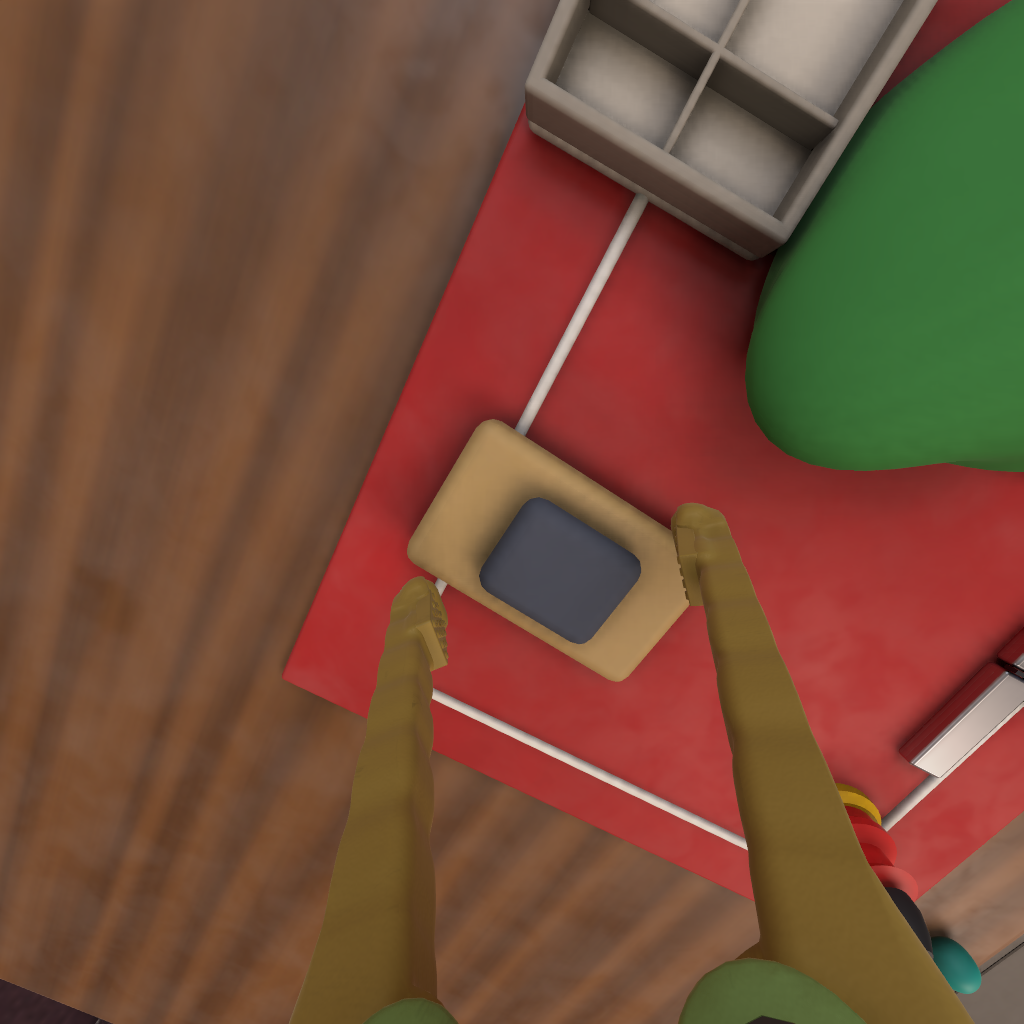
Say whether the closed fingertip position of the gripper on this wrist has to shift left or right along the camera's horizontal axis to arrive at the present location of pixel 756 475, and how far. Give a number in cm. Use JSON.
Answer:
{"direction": "right", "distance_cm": 10.0}

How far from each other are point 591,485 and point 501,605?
7.1 centimetres

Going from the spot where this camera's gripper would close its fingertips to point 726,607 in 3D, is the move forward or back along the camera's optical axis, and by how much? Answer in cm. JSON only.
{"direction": "back", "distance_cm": 7.4}

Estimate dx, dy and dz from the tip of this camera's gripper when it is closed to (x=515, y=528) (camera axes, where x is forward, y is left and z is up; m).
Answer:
(0.002, 0.016, 0.016)

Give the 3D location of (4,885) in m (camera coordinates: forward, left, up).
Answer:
(0.323, 0.399, -0.293)

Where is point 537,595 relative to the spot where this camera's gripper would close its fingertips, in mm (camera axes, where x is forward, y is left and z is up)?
(6, 6, -13)

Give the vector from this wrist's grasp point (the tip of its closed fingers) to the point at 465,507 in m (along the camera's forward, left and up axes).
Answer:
(0.014, 0.038, 0.025)

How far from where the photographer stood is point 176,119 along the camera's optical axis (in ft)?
0.59

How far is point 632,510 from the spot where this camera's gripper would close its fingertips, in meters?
0.05

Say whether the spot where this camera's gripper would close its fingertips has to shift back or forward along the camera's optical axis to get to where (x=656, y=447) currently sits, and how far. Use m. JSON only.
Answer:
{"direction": "forward", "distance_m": 0.026}

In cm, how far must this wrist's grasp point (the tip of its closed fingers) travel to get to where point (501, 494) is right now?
4.0

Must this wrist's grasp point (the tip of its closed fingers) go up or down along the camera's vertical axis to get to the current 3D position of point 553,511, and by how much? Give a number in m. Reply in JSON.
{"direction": "up", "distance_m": 0.024}

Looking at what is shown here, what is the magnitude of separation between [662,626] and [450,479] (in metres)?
0.12

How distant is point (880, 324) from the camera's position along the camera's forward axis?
117mm

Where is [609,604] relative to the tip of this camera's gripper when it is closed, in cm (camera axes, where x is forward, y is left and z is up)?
(0.6, -2.5, -1.6)

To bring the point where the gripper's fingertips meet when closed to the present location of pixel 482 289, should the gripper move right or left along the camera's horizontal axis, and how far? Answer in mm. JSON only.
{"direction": "left", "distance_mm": 30}

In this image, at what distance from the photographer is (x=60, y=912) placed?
1.073ft

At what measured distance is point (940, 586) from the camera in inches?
8.09

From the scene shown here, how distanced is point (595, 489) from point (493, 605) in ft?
0.24

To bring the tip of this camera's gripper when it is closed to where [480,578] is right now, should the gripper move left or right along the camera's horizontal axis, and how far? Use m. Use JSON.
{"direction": "left", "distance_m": 0.031}
